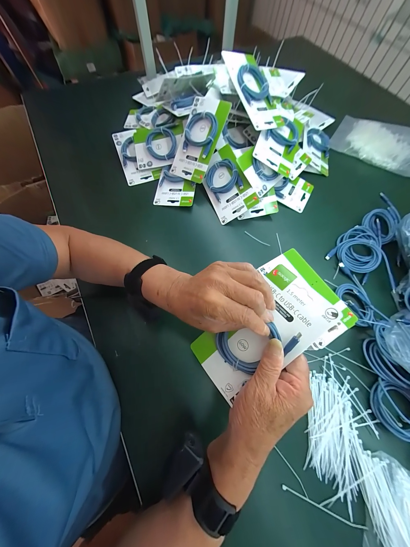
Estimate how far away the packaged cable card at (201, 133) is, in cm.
46.1
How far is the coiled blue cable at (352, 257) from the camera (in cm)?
43.0
